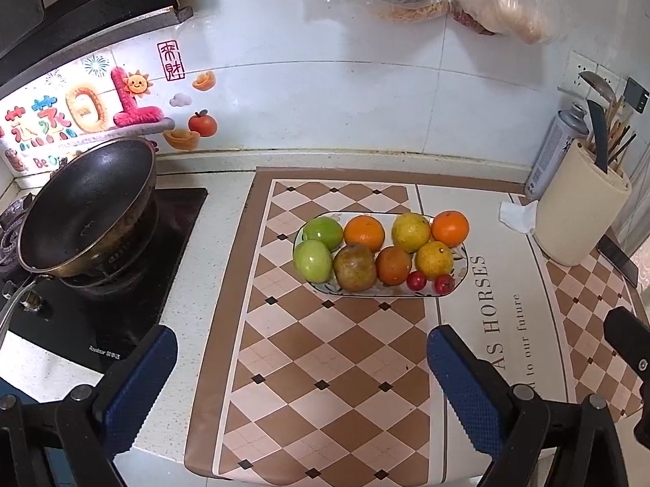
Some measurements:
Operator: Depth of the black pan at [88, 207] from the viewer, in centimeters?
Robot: Roughly 50.6 centimeters.
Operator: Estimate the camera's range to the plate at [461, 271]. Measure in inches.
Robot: Roughly 16.7 inches.
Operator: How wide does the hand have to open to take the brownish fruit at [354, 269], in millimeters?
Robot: Roughly 55 millimeters.
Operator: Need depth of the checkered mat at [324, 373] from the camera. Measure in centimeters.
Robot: Roughly 37.4 centimeters.
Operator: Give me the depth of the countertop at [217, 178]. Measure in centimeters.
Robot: Roughly 63.0 centimeters.
